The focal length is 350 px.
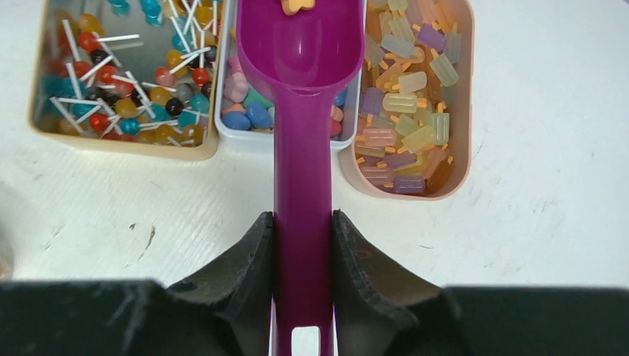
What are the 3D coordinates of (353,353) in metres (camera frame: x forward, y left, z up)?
(0.078, -0.009, -0.039)

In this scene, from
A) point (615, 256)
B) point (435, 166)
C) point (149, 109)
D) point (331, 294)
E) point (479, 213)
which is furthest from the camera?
point (615, 256)

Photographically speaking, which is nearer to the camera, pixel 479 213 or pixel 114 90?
pixel 114 90

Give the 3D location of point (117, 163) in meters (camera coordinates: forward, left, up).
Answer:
(0.271, 0.155, 0.011)

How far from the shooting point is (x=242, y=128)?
0.856ft

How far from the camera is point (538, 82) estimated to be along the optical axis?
1.164 ft

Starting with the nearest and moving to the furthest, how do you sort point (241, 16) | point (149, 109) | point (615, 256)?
point (241, 16) < point (149, 109) < point (615, 256)

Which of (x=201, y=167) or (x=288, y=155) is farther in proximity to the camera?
(x=201, y=167)

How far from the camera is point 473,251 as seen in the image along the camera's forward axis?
321 mm

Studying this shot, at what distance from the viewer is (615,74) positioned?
1.231 feet

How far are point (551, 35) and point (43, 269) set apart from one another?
507 millimetres

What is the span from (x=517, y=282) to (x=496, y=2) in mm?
276

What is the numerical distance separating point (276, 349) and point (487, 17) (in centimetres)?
36.8

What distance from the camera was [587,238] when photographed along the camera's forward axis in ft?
1.138

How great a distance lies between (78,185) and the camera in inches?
10.38

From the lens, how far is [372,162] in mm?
288

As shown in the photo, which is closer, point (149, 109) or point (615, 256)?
point (149, 109)

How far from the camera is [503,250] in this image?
0.327 m

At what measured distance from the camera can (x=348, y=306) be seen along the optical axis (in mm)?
86

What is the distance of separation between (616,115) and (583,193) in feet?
0.317

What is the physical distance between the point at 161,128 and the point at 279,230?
0.182m

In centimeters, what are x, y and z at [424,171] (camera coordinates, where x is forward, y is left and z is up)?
(29.3, -9.1, 0.5)
